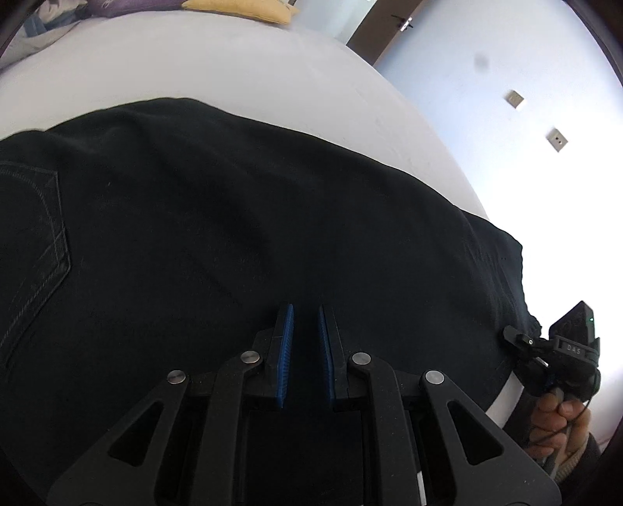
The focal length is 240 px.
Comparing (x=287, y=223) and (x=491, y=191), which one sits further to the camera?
(x=491, y=191)

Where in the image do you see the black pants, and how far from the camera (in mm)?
(234, 218), 144 mm

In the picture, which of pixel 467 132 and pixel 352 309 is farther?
pixel 467 132

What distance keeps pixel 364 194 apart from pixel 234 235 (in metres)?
0.11

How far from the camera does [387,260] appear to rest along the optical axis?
0.577 feet

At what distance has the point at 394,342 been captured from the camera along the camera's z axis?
15.2 cm

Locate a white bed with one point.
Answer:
(195,66)

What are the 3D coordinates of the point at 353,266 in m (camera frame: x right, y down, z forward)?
(0.030, 0.006, 0.161)

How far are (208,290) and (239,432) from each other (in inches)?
3.34

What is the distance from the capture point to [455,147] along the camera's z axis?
1.41 metres

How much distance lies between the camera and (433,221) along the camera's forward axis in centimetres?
20.4

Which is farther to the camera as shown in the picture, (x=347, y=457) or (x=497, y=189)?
(x=497, y=189)

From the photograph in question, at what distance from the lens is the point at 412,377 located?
77 mm

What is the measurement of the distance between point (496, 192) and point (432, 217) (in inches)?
55.87

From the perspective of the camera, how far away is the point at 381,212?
7.46 inches

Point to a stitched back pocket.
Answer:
(35, 234)

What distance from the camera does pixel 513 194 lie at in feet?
3.31

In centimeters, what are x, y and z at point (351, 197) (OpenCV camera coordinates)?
(3.3, -4.7, 18.4)

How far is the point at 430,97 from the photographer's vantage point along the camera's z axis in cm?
160.5

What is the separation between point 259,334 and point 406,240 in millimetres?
144
